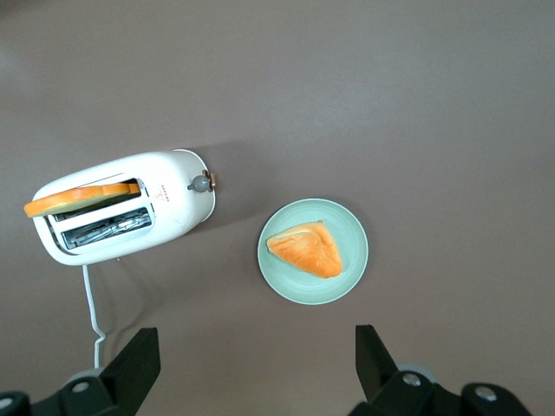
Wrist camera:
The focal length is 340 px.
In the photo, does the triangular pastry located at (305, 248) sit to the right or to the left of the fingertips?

Right.

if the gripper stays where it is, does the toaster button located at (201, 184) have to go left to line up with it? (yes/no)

No.

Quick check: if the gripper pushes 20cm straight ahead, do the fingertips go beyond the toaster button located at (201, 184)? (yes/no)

No.

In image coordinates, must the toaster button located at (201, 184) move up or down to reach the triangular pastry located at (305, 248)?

Down.

